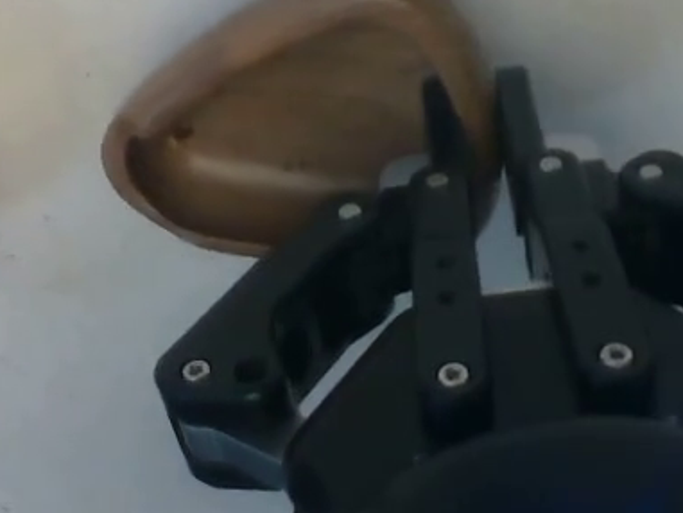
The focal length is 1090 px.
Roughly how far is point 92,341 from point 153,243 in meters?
0.054

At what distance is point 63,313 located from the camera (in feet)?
1.221

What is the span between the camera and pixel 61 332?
0.379 m

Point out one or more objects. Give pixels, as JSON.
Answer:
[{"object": "cup", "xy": [302, 97]}]

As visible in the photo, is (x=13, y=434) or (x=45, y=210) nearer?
(x=45, y=210)

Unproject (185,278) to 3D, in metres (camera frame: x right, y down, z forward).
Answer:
(-0.051, 0.007, 0.356)

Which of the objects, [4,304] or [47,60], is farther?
[4,304]

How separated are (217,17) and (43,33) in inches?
1.94

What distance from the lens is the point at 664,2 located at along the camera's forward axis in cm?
27.9

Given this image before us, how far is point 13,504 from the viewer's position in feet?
1.468

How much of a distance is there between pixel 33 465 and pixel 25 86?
0.177 metres

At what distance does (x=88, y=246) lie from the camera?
0.351 m

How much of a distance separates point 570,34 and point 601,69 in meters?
0.013

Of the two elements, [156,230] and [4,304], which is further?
[4,304]

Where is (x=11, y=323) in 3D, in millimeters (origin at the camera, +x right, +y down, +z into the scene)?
(-114, 23, 378)

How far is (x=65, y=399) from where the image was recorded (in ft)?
1.317

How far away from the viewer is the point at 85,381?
0.394 metres

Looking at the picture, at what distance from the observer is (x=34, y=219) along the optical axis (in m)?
0.346
